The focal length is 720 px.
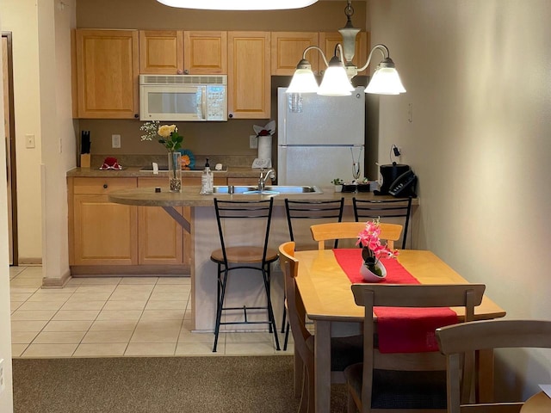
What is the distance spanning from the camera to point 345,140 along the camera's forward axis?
5.94m

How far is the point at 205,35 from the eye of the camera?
20.0 ft

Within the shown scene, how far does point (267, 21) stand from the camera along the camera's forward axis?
6.37 metres

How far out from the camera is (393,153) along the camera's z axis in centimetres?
525

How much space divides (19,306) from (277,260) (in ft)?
6.51

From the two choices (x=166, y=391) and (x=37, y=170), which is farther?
(x=37, y=170)

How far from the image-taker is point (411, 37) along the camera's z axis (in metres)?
4.72

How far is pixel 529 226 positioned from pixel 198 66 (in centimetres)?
393

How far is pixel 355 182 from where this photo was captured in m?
4.85

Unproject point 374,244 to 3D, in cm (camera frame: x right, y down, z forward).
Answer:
(40, 15, 291)

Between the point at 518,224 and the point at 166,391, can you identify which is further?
the point at 166,391

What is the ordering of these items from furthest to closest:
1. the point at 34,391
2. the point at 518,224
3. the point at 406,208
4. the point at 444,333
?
1. the point at 406,208
2. the point at 34,391
3. the point at 518,224
4. the point at 444,333

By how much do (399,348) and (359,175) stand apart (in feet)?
10.1

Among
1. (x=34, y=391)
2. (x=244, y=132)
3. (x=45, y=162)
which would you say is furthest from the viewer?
(x=244, y=132)

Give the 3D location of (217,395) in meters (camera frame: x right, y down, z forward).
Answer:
(-0.29, 0.93, 3.53)

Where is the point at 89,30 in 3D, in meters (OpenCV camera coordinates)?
(-1.55, -1.47, 6.01)

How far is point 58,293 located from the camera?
17.8ft

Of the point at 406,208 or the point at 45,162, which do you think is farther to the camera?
the point at 45,162

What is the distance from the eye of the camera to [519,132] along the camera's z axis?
2.87m

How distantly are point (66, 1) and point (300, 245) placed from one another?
2964 millimetres

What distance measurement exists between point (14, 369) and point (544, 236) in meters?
2.78

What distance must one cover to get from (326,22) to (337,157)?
130cm

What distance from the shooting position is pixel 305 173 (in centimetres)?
596
